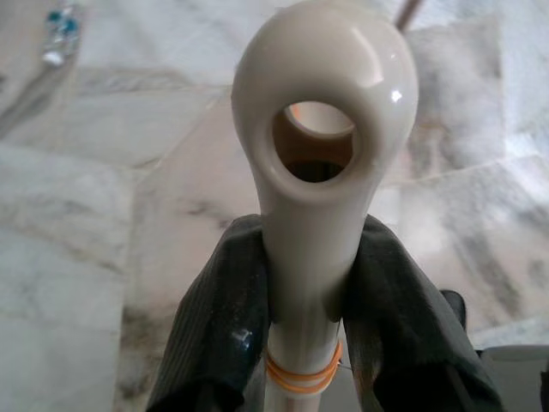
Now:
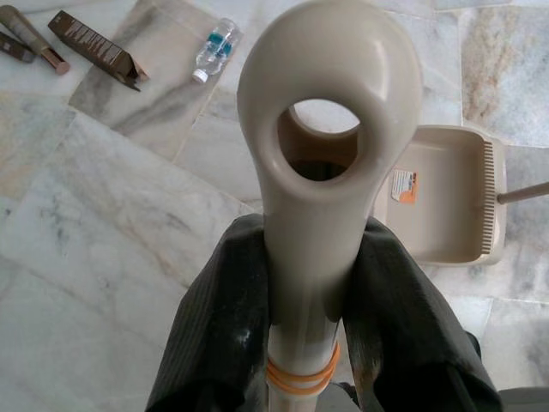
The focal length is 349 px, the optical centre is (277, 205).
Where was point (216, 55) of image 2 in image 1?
[64, 34]
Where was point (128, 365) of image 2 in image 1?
[68, 357]
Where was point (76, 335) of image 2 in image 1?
[7, 346]
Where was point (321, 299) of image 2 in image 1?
on the gripper
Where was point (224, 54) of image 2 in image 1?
[72, 32]
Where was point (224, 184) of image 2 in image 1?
[111, 157]
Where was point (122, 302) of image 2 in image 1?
[45, 300]
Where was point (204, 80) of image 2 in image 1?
[58, 62]
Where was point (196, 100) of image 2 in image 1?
[60, 85]
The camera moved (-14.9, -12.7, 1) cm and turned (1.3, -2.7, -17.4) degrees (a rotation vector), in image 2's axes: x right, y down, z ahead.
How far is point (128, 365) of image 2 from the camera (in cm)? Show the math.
In image 1: (68, 357)
Lens distortion: small
With the camera's turn undone = (68, 357) rotated by (-1.3, 2.7, 17.4) degrees = (52, 296)
Shift in x = 52 - 128 = -76 px
Pixels from centre = 52 - 277 = -225 px
Depth = (focal length × move right - pixels from centre × move ahead) / shift = (349 × (-14.9) - (-225) × 1) / (-76) = (-5200.1 - (-225)) / (-76) = -4975.1 / (-76) = 65.5 cm
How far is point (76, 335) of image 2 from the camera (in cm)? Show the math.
In image 1: (7, 346)
Lens distortion: small
With the camera's turn undone = (7, 346) rotated by (-1.3, 2.7, 17.4) degrees = (1, 267)
Shift in x = 1 - 76 = -75 px
Pixels from centre = 1 - 277 = -276 px
Depth = (focal length × move right - pixels from centre × move ahead) / shift = (349 × (-14.9) - (-276) × 1) / (-75) = (-5200.1 - (-276)) / (-75) = -4924.1 / (-75) = 65.7 cm
